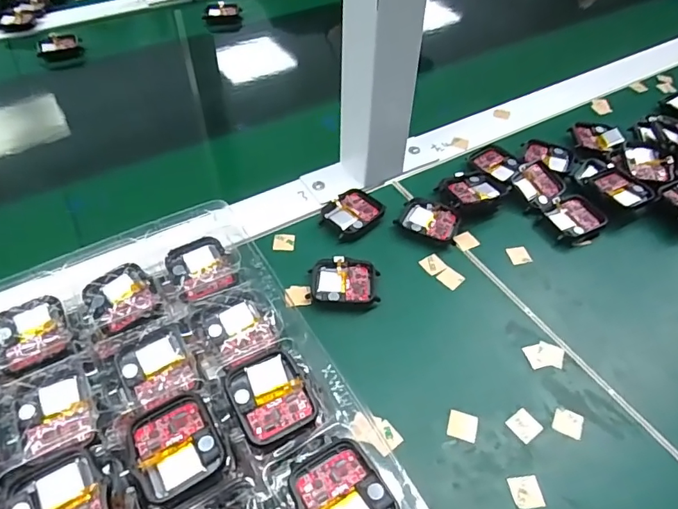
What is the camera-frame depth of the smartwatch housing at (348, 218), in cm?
37.7
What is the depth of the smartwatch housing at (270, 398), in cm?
24.5
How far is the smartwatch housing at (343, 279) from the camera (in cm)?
33.3
